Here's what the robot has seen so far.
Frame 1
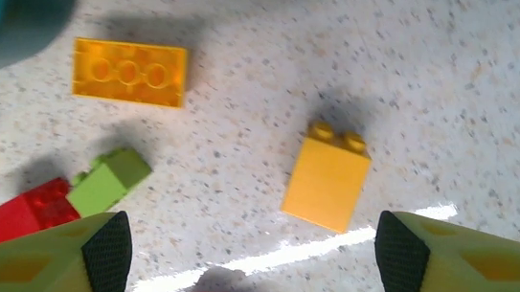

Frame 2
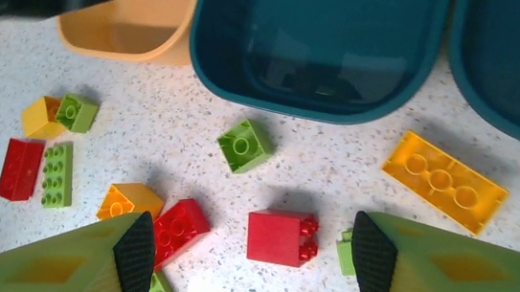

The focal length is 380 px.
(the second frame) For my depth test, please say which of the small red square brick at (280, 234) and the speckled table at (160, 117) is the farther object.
Probably the speckled table.
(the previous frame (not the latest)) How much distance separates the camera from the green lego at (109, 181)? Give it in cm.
It's 19.3 centimetres away.
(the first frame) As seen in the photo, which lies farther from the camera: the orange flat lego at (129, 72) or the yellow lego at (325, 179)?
The orange flat lego, I'd say.
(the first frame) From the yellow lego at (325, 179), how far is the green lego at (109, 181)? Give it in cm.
roughly 10.9 centimetres
